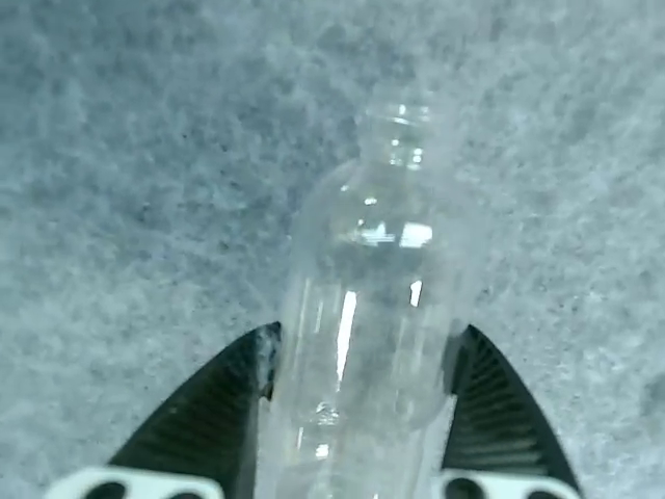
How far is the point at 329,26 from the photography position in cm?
10.6

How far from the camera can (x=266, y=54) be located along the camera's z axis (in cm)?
10.8

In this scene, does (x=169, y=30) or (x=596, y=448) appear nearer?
(x=169, y=30)

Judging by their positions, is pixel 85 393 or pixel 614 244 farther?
pixel 85 393

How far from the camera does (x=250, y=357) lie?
0.354 feet

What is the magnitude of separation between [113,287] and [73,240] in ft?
0.05

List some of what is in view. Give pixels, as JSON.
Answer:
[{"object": "clear bottle", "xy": [365, 311]}]

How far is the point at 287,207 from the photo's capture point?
12.2 centimetres

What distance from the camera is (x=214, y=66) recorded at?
109 millimetres

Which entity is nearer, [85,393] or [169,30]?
[169,30]

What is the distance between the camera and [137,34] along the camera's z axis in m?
0.11

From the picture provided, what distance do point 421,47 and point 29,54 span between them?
9.1 cm

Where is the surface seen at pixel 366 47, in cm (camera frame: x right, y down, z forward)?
(0.5, -4.6, 10.7)

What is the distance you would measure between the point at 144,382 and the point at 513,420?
0.11 meters

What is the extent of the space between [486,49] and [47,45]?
3.98 inches

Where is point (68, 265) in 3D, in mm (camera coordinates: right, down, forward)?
(-76, 4, 129)

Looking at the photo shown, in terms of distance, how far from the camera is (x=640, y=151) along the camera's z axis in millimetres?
115

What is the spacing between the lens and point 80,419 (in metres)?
0.15
